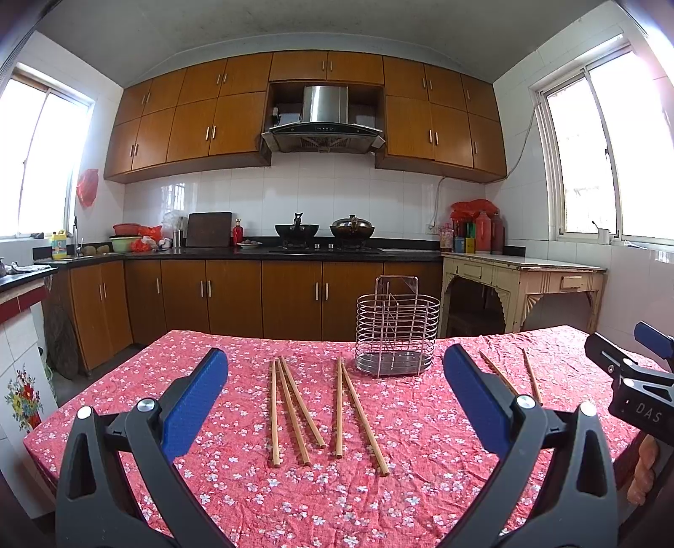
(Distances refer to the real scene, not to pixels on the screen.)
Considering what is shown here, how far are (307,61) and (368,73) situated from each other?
0.492 metres

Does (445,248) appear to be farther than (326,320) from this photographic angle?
Yes

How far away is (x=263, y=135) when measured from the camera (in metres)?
1.595

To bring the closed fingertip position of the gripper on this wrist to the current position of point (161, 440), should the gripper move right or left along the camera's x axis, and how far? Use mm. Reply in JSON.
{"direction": "left", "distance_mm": 54}

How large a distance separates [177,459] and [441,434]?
12.34 inches

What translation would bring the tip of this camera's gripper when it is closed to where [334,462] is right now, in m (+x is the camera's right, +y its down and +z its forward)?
(-0.002, 0.166, 0.094)

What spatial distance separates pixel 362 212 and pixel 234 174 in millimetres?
1143

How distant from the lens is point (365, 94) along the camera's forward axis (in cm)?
175.7

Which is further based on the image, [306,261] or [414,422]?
[306,261]

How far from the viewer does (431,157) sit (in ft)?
5.576

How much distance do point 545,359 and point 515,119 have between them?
6.827 feet

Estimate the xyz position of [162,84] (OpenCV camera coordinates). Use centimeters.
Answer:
(-155.8, -170.2, 145.2)

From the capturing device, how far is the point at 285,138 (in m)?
1.661

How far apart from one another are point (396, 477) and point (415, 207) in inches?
84.69

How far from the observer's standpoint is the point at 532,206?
1500 millimetres

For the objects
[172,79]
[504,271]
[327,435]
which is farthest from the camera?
[172,79]

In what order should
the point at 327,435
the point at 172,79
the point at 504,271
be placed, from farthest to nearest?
1. the point at 172,79
2. the point at 504,271
3. the point at 327,435

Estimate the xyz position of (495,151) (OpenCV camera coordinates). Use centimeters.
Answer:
(134.9, -103.9, 172.6)

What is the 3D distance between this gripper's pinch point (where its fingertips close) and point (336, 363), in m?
0.368

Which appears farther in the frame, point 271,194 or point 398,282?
point 271,194

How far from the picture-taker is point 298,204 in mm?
2045

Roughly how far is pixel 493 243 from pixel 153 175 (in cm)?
299.6

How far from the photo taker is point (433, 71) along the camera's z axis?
159.9 cm

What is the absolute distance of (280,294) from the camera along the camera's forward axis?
156.2 cm

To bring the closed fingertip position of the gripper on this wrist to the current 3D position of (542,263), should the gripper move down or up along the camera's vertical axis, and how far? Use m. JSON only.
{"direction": "up", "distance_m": 0.082}

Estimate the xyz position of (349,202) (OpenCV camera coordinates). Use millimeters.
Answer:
(108, -580, 2071)

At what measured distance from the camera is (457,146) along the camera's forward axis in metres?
1.701
